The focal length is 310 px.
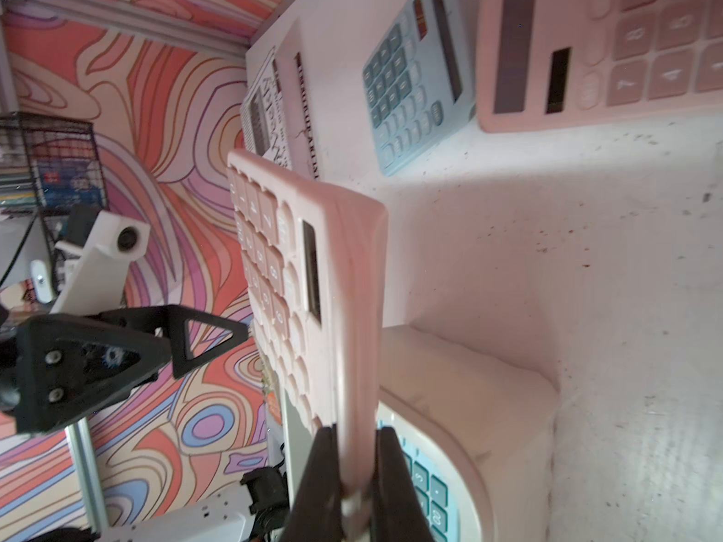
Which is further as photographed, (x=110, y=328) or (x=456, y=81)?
(x=456, y=81)

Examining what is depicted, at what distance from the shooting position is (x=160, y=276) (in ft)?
2.133

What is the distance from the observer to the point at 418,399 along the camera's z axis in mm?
178

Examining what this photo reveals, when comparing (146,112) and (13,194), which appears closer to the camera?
(13,194)

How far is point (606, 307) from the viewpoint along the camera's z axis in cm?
20.5

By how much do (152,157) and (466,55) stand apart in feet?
2.044

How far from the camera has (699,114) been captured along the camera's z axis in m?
0.163

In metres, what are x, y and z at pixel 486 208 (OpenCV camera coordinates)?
(0.106, -0.050, 0.263)

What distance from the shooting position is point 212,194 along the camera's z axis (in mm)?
685

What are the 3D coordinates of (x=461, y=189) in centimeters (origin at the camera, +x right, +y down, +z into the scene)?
(9.0, -6.9, 28.0)

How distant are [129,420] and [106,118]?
56.6cm

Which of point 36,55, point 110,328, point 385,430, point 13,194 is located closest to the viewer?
point 385,430

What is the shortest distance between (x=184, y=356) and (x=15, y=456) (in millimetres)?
572

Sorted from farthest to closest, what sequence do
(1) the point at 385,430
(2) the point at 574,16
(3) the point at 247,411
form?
(3) the point at 247,411 > (2) the point at 574,16 > (1) the point at 385,430

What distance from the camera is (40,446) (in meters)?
0.578

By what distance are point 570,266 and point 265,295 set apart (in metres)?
0.207

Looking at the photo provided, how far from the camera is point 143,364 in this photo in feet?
0.709

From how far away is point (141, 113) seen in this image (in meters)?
0.589

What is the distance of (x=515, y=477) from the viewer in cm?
16.8

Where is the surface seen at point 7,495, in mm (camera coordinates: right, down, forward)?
(-646, 382, 562)

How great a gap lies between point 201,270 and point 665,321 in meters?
0.746

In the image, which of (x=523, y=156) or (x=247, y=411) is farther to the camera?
(x=247, y=411)

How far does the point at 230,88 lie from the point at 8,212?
1.431 ft
